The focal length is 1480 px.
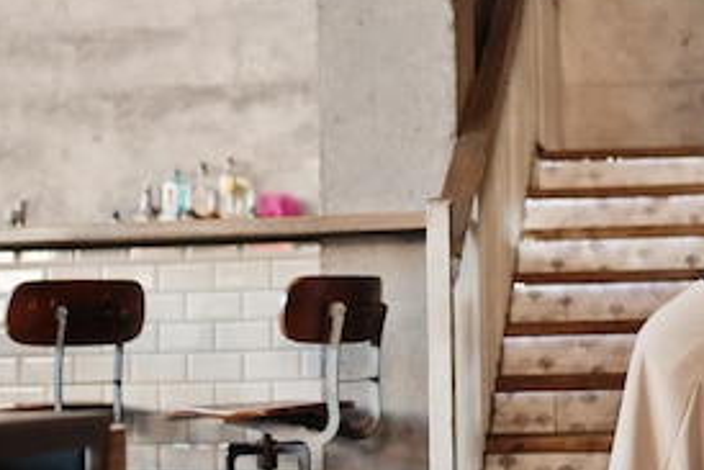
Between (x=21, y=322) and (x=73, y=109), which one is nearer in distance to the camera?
(x=21, y=322)

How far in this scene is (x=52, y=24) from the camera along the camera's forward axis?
557cm

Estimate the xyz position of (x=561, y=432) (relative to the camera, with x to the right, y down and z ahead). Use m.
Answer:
(0.64, 0.60, 4.48)

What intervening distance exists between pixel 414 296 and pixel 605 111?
3704 mm

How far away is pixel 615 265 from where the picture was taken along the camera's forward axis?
5301mm

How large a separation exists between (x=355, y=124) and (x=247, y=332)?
2.58 ft

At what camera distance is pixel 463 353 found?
3997mm

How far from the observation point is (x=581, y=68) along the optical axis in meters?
8.06

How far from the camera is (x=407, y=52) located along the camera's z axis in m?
4.70

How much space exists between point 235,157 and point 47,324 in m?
1.32

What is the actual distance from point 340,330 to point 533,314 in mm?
1243

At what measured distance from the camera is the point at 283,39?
536cm

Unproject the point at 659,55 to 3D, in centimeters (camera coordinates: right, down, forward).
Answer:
(167, -98, 799)

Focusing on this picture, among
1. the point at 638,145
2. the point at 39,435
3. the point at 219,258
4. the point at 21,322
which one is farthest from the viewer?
the point at 638,145

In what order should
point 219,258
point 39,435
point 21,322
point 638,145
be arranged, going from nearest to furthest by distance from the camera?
1. point 39,435
2. point 21,322
3. point 219,258
4. point 638,145

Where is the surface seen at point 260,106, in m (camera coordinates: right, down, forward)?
(-0.32, -0.46, 5.35)

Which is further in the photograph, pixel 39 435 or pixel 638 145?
pixel 638 145

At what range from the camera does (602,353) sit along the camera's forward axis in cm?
481

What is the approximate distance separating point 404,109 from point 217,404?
3.79 ft

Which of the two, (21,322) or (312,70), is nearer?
(21,322)

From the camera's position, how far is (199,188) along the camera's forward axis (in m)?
5.29

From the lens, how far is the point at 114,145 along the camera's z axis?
546cm

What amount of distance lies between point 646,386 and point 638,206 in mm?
2362
